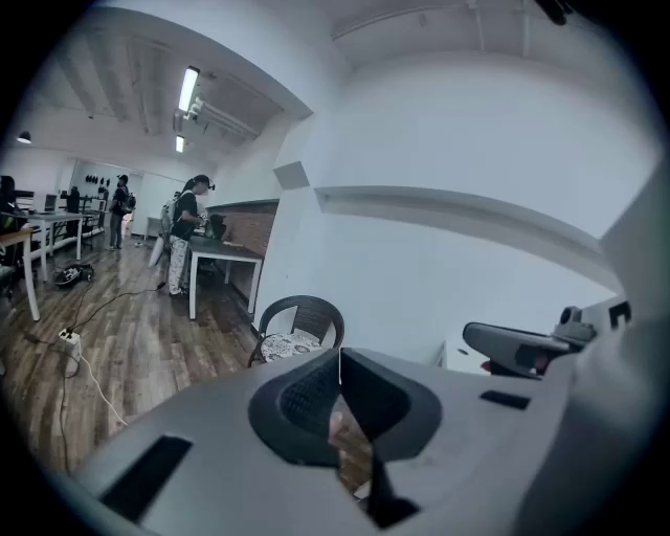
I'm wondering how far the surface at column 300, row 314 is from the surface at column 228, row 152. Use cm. ~522.1 cm.
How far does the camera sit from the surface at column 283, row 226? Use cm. ~130.2 cm.
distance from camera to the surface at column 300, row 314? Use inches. ~44.6 in.
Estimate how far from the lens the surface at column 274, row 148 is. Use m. ~1.798 m.
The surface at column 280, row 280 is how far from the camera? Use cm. ~126.4 cm.
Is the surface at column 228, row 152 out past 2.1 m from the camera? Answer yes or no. Yes.
